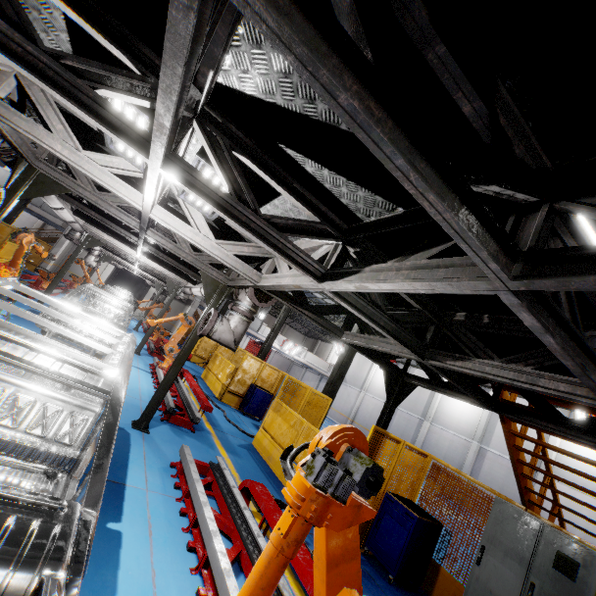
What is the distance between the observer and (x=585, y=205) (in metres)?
1.66

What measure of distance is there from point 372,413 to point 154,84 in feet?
102

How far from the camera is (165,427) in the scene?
7.04 metres

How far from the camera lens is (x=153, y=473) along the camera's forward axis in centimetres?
494

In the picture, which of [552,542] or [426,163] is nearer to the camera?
[426,163]

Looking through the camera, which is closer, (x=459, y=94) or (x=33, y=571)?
(x=33, y=571)

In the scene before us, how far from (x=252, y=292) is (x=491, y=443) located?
22.7m

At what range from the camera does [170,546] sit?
362 centimetres

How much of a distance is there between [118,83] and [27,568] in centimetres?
317

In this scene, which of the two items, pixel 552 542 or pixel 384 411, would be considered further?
pixel 384 411

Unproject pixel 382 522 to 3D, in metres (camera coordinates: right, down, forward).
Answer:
(1.65, 4.38, 6.08)

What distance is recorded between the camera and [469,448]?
21.6m

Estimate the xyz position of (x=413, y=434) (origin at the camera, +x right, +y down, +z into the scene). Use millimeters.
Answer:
(9362, 11148, 25488)

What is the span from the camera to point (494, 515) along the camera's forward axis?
5104mm

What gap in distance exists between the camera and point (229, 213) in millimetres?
3050

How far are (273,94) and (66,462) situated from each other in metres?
3.95

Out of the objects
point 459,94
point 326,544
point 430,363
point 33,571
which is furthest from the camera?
point 430,363

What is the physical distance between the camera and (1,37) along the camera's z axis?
2.25 meters

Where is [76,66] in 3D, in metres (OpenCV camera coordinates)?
(-1.73, -1.81, 2.45)

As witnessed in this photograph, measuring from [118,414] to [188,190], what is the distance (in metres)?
1.95

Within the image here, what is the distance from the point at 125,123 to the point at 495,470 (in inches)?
1003

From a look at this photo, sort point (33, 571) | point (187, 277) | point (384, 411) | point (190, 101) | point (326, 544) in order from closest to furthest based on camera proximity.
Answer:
point (33, 571)
point (326, 544)
point (190, 101)
point (384, 411)
point (187, 277)

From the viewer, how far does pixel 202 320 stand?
244 inches
